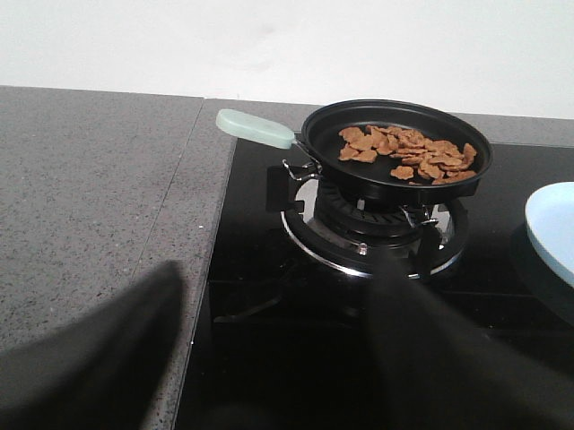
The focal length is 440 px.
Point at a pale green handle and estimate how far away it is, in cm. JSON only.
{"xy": [256, 130], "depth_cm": 33.5}
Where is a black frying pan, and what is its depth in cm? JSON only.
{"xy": [395, 157], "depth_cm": 39.8}
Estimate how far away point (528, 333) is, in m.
0.332
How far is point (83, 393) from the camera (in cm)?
7.2
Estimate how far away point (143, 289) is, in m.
0.098
